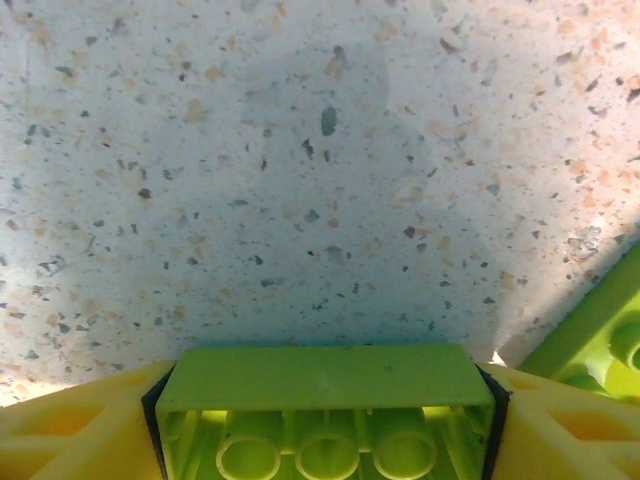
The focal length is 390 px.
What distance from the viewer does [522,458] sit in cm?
6.6

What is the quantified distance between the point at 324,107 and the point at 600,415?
7.5 centimetres

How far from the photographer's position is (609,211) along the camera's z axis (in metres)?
0.085

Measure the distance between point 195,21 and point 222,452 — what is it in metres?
0.081

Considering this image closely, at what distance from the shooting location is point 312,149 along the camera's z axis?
80 millimetres

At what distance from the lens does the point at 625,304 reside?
83 mm

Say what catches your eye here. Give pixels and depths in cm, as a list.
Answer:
- green lego [320, 374]: 7.8 cm

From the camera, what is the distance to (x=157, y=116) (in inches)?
3.03

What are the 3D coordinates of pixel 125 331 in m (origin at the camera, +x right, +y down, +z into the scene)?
(-0.046, 0.022, 0.092)

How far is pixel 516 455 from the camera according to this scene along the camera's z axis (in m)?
0.068

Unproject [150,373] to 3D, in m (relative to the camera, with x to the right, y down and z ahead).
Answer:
(-0.036, 0.028, 0.081)

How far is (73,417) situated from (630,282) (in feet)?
0.381

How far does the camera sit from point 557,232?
86mm

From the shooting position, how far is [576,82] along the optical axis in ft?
0.251

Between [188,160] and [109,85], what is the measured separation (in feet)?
0.066
